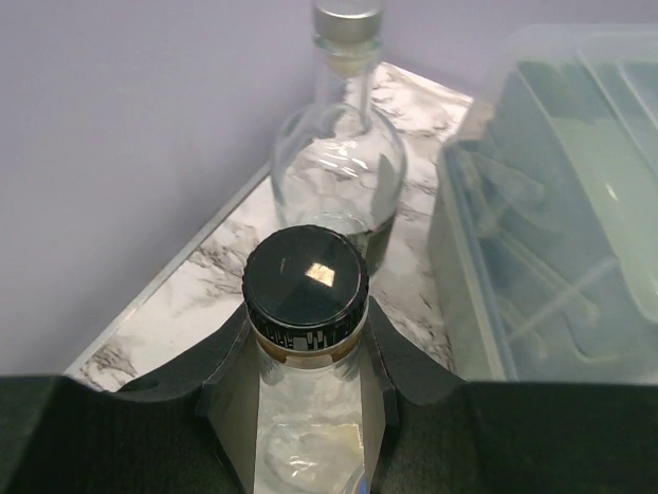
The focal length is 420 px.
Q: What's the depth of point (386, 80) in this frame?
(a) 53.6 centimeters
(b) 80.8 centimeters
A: (a)
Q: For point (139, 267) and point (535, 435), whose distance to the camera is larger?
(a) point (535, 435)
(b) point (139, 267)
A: (b)
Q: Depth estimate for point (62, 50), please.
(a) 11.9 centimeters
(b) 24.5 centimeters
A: (b)
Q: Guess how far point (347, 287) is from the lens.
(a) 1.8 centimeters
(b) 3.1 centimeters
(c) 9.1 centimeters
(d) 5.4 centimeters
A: (c)
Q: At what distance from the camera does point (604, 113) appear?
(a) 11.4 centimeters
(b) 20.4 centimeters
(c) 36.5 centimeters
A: (b)
